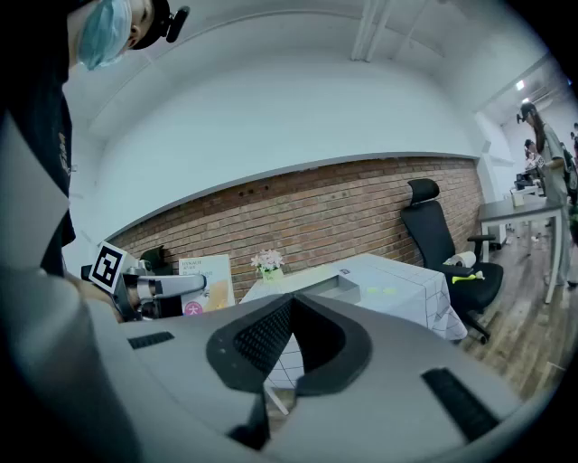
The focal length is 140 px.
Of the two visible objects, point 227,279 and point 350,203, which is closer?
point 227,279

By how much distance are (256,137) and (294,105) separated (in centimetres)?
41.3

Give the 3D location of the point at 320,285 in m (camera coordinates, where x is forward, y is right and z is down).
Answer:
(0.501, 0.112, 0.221)

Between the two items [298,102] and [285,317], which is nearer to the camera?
[285,317]

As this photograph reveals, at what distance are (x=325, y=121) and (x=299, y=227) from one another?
2.641ft

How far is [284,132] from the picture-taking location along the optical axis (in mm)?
837

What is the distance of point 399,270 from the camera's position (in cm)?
48.3

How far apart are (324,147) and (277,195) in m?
0.46

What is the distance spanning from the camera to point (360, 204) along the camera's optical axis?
934mm

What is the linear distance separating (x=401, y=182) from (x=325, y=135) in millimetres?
742

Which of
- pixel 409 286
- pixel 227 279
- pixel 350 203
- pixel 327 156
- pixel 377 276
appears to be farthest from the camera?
pixel 350 203

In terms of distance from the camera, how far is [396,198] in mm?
929

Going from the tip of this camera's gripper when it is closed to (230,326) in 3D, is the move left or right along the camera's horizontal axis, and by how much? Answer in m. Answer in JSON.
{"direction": "left", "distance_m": 0.021}

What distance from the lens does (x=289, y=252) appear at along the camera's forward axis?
92.9cm

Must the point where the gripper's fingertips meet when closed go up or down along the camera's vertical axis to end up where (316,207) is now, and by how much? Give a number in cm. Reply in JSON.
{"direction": "up", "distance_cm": 19.9}

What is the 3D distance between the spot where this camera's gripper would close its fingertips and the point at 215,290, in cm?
14.4

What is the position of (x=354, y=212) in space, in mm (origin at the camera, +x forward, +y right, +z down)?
(932, 457, -118)

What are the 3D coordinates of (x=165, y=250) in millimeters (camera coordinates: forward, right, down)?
(953, -1113, 192)

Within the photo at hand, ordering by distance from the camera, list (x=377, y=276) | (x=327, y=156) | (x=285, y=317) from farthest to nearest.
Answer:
(x=327, y=156) > (x=377, y=276) > (x=285, y=317)

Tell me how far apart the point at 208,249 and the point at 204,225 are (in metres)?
0.18

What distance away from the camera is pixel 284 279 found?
1.901 ft

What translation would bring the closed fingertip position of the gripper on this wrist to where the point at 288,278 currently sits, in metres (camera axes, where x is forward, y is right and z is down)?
(0.474, -0.005, 0.170)

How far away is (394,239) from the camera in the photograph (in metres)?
0.91

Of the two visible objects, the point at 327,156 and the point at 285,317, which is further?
the point at 327,156

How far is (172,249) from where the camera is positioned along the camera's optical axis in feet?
3.12

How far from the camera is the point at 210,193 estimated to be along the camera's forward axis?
0.90 metres

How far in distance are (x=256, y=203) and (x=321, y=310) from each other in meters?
0.95
